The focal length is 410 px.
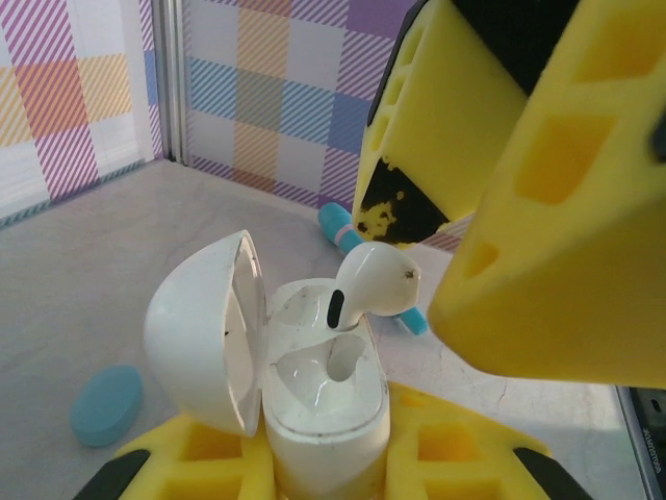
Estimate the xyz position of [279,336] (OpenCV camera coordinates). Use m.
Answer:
(-0.009, 0.016, 0.076)

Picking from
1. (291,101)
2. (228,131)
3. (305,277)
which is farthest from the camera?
(228,131)

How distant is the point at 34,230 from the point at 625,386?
0.698 m

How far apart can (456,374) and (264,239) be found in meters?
0.296

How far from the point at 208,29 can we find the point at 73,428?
611 millimetres

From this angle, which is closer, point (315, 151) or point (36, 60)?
point (36, 60)

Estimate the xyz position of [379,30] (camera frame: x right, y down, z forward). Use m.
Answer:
(0.073, -0.310, 0.570)

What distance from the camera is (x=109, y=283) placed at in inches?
17.27

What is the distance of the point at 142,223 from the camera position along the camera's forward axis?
54.2cm

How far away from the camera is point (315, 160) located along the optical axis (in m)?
0.702

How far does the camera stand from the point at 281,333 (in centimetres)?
7.7

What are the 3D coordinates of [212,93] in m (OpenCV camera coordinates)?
(-0.199, -0.275, 0.709)

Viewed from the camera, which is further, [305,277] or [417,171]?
[305,277]

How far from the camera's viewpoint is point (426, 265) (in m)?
0.563

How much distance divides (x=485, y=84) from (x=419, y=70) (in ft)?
0.058

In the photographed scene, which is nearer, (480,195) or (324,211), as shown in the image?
(480,195)

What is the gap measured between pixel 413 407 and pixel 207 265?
4.4 centimetres

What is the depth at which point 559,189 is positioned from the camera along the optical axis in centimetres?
4.7

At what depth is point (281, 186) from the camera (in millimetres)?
751

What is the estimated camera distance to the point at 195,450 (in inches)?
2.54

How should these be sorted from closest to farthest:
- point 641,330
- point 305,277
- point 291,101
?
point 641,330 < point 305,277 < point 291,101

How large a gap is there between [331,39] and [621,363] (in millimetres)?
642

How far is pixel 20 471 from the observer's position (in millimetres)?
275
